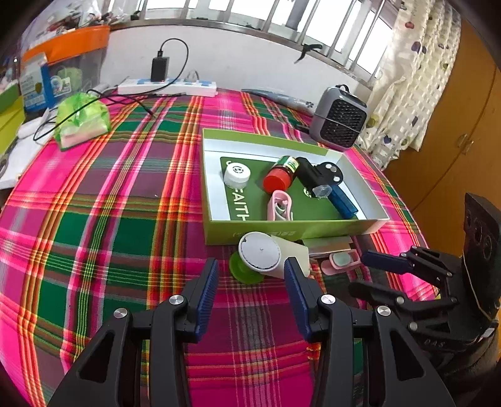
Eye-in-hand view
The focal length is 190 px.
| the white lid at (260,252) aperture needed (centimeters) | 3.3 |
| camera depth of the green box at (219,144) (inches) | 9.6 |
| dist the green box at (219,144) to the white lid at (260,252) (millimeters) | 167 |
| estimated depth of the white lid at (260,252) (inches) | 5.5 |
